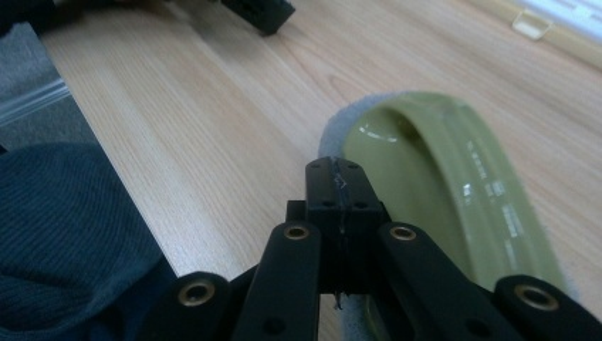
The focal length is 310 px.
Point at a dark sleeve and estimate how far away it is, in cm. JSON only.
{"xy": [63, 229], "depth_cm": 17.8}
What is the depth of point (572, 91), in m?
0.172
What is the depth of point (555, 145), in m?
0.155
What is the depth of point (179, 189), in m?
0.150
